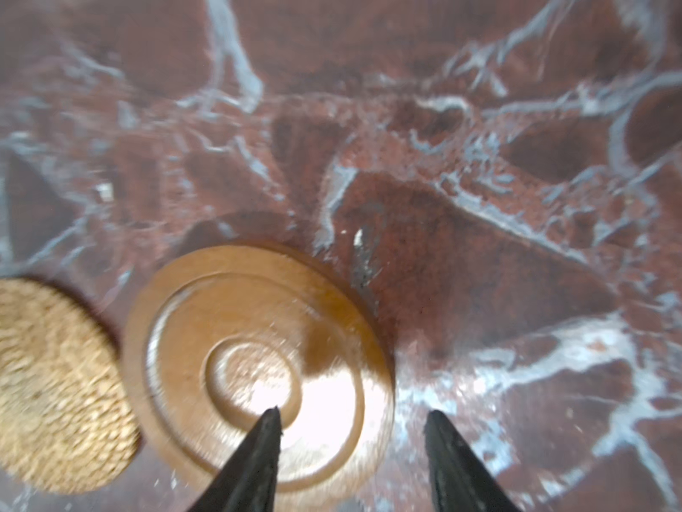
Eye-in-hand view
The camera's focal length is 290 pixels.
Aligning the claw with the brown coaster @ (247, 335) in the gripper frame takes 3.7 centimetres left and 1.4 centimetres up.
